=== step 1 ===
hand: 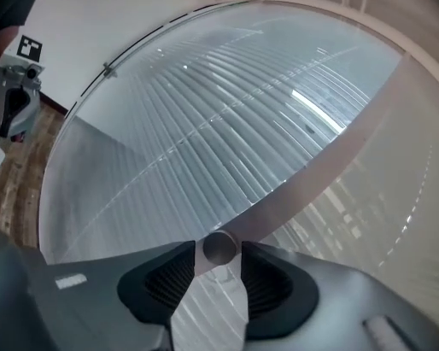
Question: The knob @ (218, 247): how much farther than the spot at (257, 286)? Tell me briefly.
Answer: Estimated 0.042 m.

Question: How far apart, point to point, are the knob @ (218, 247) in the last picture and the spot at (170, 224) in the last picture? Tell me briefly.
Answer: Approximately 0.087 m.

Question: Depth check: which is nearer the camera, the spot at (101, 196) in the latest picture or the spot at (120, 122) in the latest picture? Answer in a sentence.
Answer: It's the spot at (101, 196) in the latest picture.

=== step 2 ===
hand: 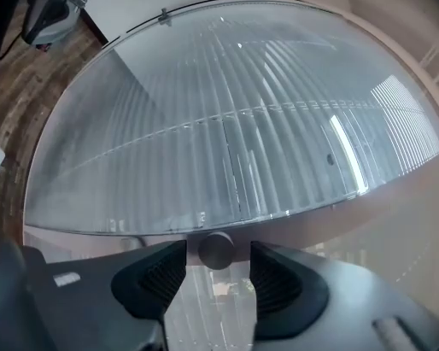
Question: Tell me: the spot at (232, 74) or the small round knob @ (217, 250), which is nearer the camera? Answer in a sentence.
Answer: That would be the small round knob @ (217, 250).

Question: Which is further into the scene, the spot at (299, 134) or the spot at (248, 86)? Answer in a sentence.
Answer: I'd go with the spot at (248, 86).

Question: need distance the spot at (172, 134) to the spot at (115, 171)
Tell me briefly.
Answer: Somewhere around 0.118 m.

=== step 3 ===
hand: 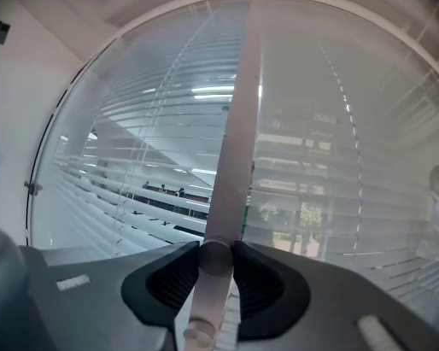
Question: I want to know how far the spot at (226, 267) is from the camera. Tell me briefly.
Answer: About 0.096 m.

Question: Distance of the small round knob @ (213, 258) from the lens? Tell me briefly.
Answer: Roughly 0.098 m.

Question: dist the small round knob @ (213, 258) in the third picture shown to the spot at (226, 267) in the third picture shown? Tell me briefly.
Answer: Somewhere around 0.014 m.

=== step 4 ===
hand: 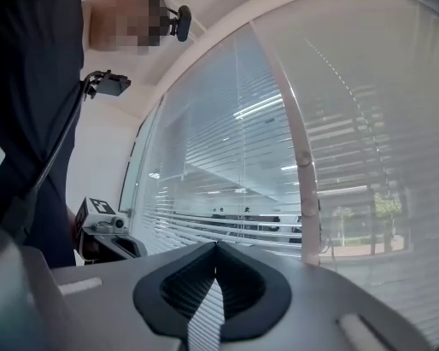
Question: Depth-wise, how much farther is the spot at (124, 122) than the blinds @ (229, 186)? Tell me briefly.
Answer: Approximately 1.230 m.

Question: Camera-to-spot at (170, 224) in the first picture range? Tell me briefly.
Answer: Around 0.165 m.

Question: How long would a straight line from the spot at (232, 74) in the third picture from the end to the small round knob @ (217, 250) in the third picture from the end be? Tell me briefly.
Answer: 0.287 m or so.

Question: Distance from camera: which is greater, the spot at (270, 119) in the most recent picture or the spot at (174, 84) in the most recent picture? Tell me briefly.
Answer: Probably the spot at (174, 84) in the most recent picture.

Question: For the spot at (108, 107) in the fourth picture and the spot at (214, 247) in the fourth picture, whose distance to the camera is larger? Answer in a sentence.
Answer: My answer is the spot at (108, 107) in the fourth picture.

